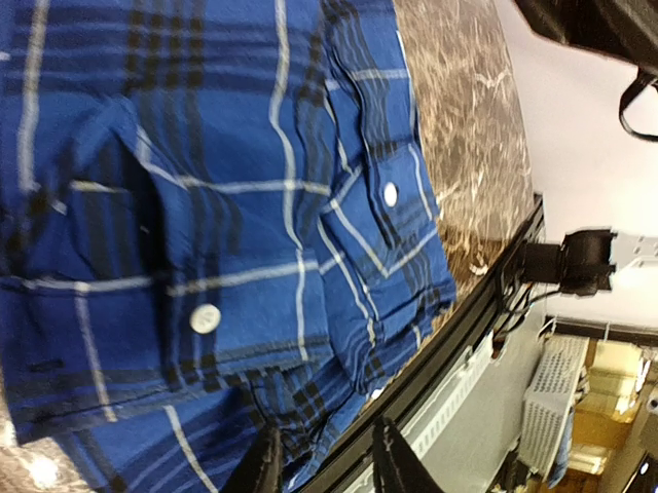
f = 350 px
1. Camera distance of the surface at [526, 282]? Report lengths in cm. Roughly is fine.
44
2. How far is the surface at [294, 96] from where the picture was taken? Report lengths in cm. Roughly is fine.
15
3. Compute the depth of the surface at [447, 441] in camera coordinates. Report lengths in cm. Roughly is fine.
34
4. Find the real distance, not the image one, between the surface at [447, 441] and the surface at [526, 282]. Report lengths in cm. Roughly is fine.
25
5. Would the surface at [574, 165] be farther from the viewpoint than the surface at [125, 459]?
Yes
